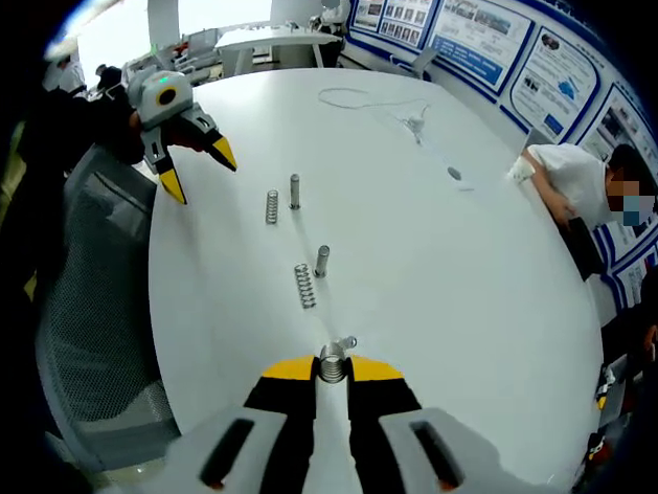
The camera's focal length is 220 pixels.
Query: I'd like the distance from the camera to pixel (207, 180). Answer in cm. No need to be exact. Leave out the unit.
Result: 32
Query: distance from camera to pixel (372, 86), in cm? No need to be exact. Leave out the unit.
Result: 62
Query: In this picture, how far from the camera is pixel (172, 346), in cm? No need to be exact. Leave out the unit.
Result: 20
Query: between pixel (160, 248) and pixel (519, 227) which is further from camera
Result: pixel (519, 227)
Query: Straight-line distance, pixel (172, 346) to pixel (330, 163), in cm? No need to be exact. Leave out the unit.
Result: 37
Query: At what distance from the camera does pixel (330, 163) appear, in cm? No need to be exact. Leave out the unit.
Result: 37
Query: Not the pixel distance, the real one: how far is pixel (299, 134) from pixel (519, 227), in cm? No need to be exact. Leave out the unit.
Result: 54
